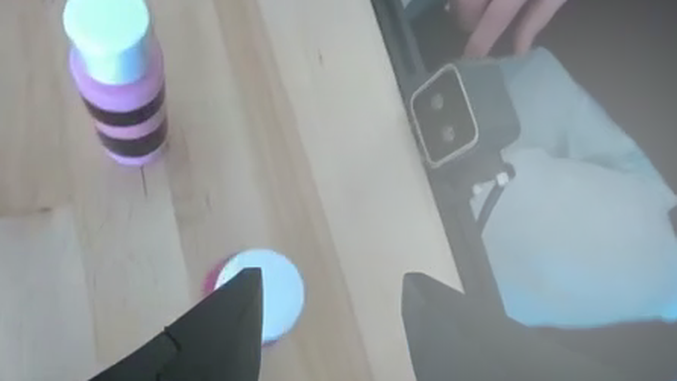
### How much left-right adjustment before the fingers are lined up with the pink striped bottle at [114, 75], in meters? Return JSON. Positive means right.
{"right_m": -0.07}

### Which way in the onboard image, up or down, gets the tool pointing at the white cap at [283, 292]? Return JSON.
{"result": "down"}

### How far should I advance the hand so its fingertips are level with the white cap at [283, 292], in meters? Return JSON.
{"result_m": 0.03}

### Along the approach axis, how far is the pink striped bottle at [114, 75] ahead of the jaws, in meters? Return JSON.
{"result_m": 0.08}

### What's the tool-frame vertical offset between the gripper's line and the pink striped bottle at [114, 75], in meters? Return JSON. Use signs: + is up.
{"up_m": 0.04}

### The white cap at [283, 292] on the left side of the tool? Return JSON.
{"result": true}

